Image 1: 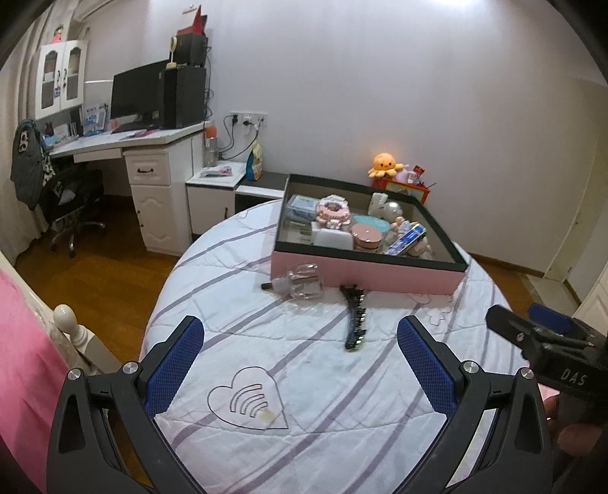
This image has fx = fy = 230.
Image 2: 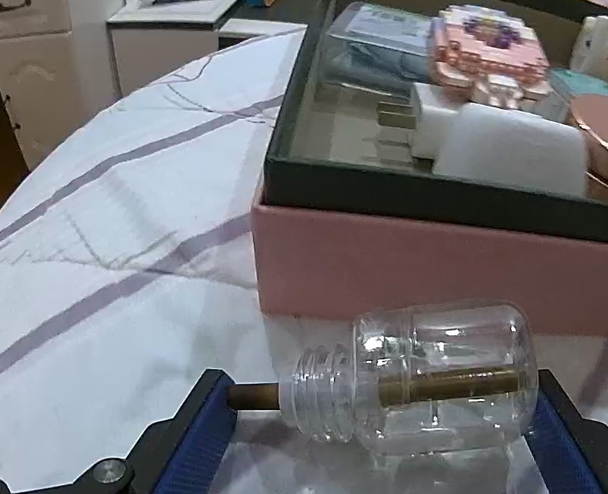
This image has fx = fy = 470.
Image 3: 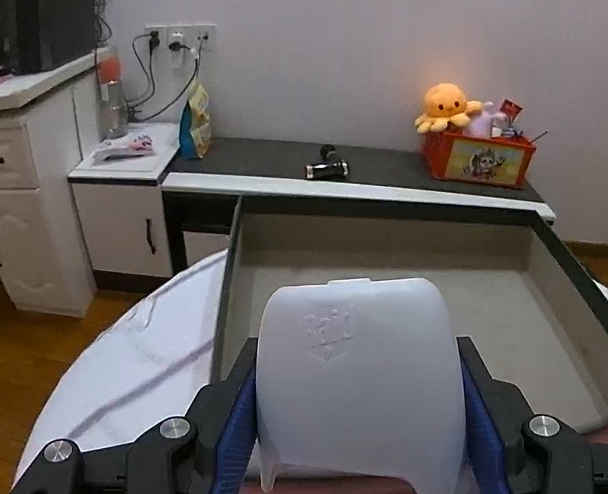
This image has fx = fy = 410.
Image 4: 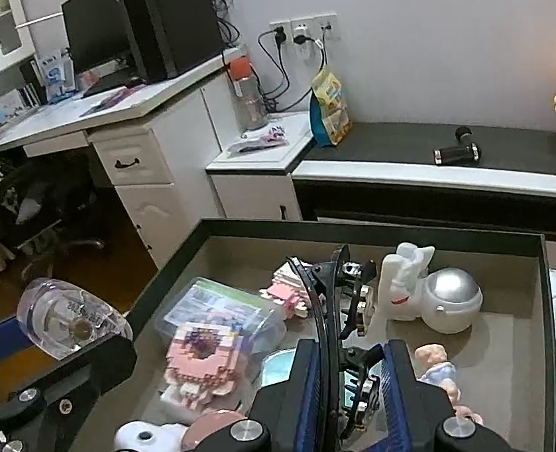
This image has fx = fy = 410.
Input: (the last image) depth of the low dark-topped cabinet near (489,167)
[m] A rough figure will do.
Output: 0.94 metres.
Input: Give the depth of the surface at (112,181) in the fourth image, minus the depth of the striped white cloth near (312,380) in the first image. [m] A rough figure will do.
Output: 1.10 metres.
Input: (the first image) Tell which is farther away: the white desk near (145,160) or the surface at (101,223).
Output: The surface at (101,223).
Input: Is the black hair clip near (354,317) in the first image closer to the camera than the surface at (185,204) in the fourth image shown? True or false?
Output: True.
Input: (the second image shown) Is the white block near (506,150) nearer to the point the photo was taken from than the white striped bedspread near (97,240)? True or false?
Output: True.
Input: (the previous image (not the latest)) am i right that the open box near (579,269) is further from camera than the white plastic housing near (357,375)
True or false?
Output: True.
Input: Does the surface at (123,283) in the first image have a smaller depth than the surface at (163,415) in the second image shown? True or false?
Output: False.
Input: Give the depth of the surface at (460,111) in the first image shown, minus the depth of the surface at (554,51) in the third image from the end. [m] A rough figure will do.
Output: 0.78 metres.
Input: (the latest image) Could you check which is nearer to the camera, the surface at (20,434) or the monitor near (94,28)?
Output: The surface at (20,434).
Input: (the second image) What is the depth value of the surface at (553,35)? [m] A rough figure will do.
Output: 0.26 metres.
